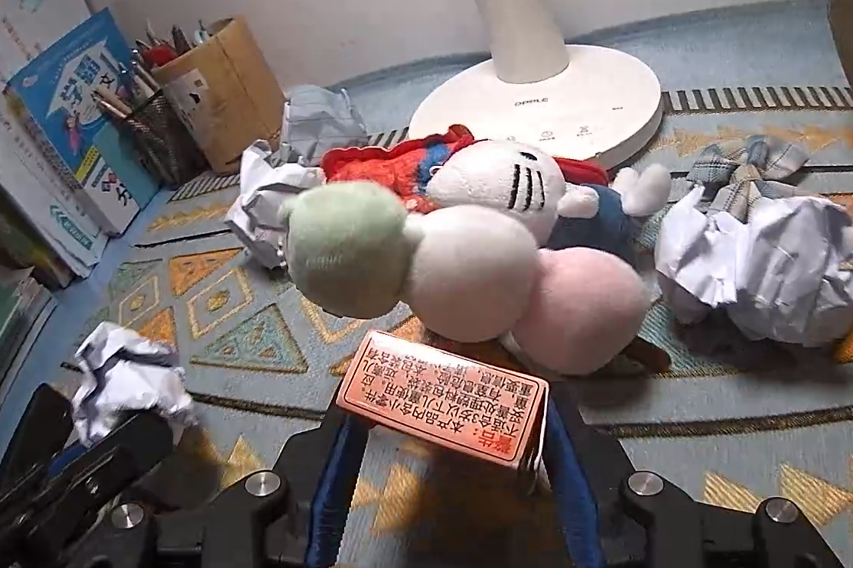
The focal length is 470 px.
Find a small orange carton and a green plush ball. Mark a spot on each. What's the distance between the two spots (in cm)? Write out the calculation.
Small orange carton: at (465, 405), depth ≈ 8.8 cm
Green plush ball: at (346, 246), depth ≈ 12.3 cm
Difference across the image ≈ 4.4 cm
Depth difference = 12.3 − 8.8 = 3.5 cm
Straight-line distance = √(difference across the image² + depth difference²) = √(4.4² + 3.5²) = 5.6 cm
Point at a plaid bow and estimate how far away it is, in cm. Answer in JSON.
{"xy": [746, 170], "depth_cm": 17.1}
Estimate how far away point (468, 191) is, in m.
0.157
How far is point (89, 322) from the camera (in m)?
0.309
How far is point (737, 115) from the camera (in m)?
0.223
